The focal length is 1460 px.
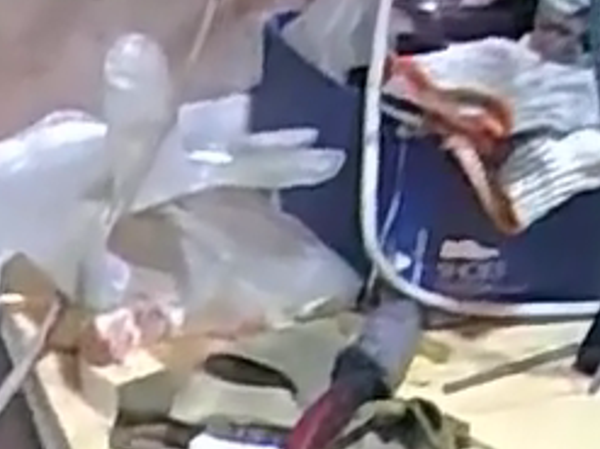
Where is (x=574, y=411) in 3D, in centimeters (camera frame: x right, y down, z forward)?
(12.9, 8.8, 67.9)

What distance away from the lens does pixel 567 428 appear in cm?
67.6

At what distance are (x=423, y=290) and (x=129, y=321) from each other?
0.464ft

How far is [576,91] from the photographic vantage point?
679 mm

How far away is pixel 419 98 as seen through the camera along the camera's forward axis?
2.154 ft

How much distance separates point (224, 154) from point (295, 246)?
5.7 centimetres

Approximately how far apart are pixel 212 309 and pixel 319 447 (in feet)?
0.326

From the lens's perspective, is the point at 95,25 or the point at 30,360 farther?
the point at 95,25

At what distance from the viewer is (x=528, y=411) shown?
2.228ft

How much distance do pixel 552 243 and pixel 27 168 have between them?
0.281 m

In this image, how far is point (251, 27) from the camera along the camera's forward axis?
83.3 cm

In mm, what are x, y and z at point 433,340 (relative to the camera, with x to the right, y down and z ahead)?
(65, 57, 712)

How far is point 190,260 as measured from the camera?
0.667 m

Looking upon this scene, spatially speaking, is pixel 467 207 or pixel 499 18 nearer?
pixel 467 207

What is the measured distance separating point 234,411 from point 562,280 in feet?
0.630

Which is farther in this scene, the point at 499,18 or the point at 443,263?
the point at 499,18

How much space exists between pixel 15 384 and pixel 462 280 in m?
0.218

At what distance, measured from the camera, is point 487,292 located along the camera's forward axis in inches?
28.27

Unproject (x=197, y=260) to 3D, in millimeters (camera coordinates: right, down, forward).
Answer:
(-46, 17, 666)

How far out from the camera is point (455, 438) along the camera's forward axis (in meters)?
0.617

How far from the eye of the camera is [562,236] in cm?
70.1
